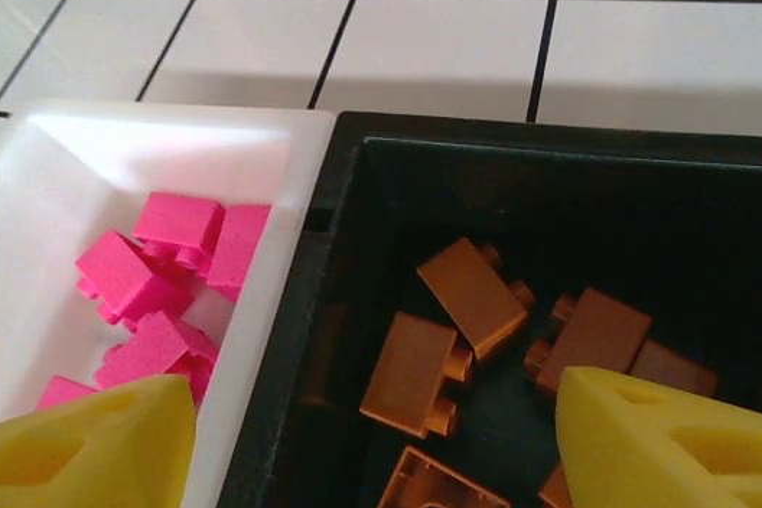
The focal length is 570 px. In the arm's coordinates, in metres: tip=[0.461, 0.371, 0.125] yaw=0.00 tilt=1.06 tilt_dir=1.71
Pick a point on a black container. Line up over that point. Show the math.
Black container: pixel (697, 228)
Where the gripper would land: (442, 469)
Error right in the image ≈ 0.076 m
Error up in the image ≈ 0.050 m
Image right, in the arm's axes = (cos(yaw), sin(yaw)) = (cos(0.00), sin(0.00)) = (1.000, 0.000)
Image up, in the arm's axes = (-sin(yaw), cos(yaw)) = (0.000, 1.000)
Move = error right × image right + error up × image up = 0.076 × (1.000, 0.000) + 0.050 × (0.000, 1.000) = (0.076, 0.050) m
New position = tip + move = (0.461, 0.371) + (0.076, 0.050) = (0.537, 0.421) m
Distance to move = √(0.076² + 0.050²) = 0.091 m
Lined up to begin with (within 0.02 m)? 0.091 ≥ 0.02, so no
